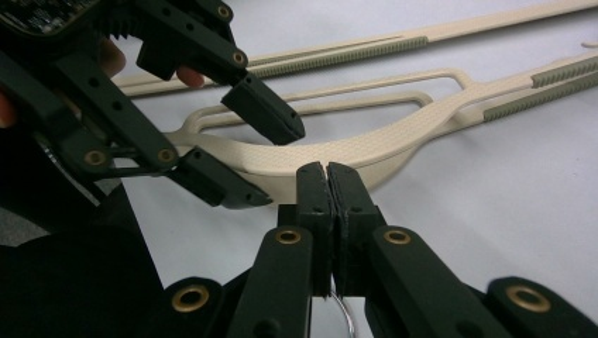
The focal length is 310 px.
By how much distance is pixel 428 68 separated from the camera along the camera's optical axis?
0.652ft

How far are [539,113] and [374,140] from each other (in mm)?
115

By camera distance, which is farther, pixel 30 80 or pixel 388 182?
pixel 388 182

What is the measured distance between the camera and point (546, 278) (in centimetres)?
12.7

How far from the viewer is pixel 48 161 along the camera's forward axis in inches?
13.89

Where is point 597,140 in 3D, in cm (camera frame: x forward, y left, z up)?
(15.3, -15.0, 1.4)

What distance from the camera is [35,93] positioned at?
0.304 feet

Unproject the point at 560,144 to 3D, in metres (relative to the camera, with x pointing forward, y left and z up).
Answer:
(0.155, -0.134, 0.012)

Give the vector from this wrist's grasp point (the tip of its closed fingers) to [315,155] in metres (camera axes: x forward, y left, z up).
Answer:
(0.005, 0.002, 0.011)

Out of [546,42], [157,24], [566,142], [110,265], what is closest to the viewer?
[157,24]

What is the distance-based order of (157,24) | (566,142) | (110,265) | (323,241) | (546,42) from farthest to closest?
(110,265) > (546,42) > (566,142) > (157,24) > (323,241)

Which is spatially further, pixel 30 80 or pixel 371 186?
pixel 371 186

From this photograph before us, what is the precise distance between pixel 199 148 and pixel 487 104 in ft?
0.51

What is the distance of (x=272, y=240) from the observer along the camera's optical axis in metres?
0.07

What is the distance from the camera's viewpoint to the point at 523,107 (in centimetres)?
16.8

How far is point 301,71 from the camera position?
21.9 centimetres

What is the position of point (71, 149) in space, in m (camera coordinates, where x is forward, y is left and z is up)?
(0.095, 0.071, 0.006)

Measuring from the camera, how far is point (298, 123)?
0.15 m

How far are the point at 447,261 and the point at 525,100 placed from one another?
0.340ft

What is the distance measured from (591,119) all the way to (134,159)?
0.22m

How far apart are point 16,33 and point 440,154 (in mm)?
181

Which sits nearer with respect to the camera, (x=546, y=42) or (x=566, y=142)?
(x=566, y=142)

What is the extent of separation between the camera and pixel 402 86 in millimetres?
195

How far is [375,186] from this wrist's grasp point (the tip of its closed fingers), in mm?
59

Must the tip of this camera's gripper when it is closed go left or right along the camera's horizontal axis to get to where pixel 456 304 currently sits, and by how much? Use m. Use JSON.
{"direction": "right", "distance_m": 0.017}

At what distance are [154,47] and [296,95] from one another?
0.09m

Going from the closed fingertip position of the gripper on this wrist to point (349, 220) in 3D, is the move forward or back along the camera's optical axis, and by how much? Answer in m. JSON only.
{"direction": "back", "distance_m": 0.039}
